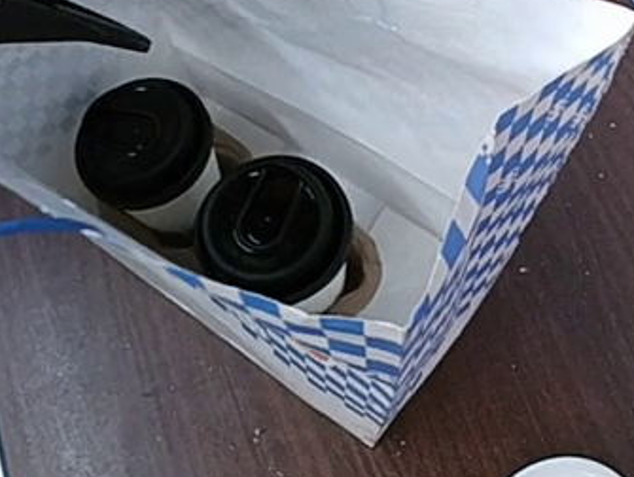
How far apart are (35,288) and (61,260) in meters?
0.031

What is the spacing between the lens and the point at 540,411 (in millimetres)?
424

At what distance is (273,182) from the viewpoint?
36.2 cm

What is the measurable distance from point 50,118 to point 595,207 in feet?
1.363

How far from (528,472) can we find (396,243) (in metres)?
0.188

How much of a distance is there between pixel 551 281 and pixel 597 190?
0.098 meters

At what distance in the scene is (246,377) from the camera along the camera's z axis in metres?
0.438

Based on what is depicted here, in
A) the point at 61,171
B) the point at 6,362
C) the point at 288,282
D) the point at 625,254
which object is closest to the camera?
the point at 288,282

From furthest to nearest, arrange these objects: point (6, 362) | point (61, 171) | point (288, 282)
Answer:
1. point (6, 362)
2. point (61, 171)
3. point (288, 282)

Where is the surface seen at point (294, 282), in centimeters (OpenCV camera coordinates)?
(-1.2, 2.3, 33.3)

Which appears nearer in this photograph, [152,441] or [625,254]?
[152,441]

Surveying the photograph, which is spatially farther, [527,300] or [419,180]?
[527,300]

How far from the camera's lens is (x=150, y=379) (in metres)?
0.437

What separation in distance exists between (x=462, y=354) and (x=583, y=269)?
0.124 m

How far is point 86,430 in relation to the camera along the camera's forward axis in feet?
1.375

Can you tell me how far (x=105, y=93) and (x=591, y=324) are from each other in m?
0.382

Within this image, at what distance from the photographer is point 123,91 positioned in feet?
1.284

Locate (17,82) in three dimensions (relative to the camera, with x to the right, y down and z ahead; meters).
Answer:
(-0.171, -0.094, 0.338)

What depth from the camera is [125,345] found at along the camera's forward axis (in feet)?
1.471

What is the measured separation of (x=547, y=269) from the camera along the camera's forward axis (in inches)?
18.61

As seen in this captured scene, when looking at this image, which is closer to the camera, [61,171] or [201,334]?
[61,171]

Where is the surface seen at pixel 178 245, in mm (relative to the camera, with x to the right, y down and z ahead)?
(-95, 4, 436)

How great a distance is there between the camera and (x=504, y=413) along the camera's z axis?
16.68 inches
